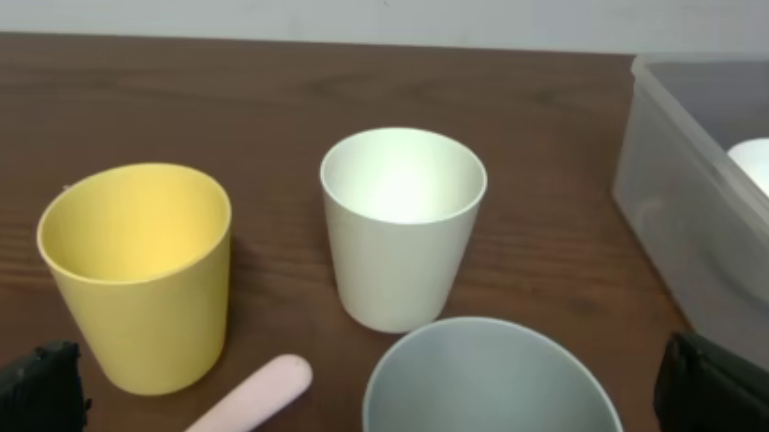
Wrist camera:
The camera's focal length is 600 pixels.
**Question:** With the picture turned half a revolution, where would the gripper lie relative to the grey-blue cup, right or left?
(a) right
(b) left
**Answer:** a

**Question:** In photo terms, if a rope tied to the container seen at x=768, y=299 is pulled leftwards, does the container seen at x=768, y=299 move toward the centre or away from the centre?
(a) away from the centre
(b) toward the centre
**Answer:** b

